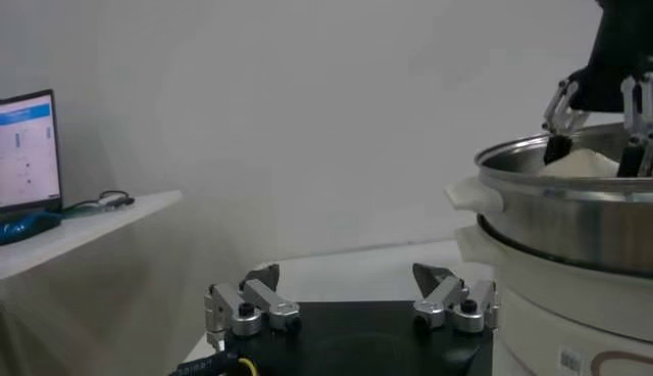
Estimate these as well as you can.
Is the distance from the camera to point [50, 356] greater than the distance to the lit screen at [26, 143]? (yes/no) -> Yes.
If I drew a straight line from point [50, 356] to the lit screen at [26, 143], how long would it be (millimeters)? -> They're about 620 mm apart.
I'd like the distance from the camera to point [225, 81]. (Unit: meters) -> The camera is 0.699 m from point [225, 81].
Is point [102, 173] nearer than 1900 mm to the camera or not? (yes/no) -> Yes.
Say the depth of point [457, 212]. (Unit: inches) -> 27.6 in, roughly.
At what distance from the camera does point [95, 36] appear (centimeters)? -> The depth is 71.2 cm.
